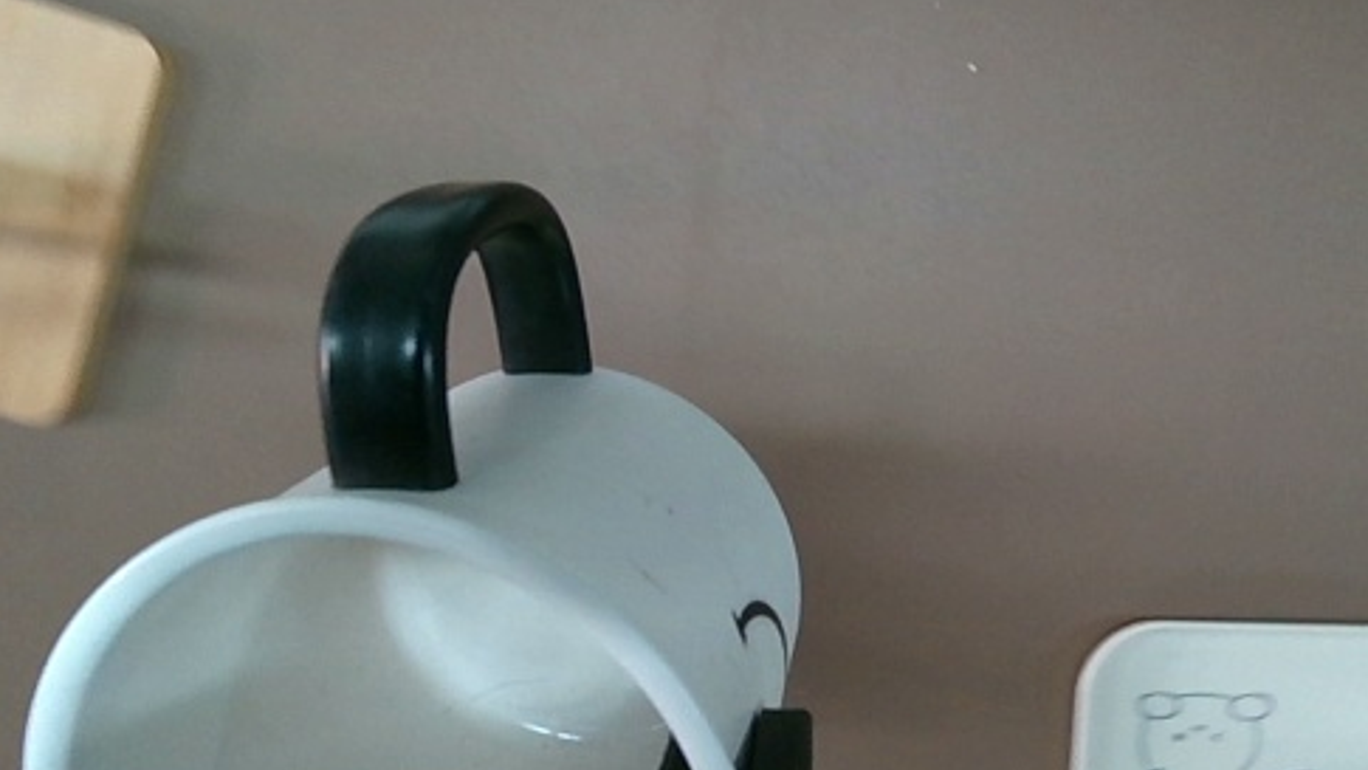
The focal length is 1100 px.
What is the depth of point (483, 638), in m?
0.213
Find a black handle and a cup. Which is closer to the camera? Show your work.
Black handle: at (387, 306), depth ≈ 13.3 cm
Cup: at (444, 652), depth ≈ 21.1 cm
Comparison: 13.3 < 21.1
Closer: black handle
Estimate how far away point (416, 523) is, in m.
0.130
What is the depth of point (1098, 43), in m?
0.456
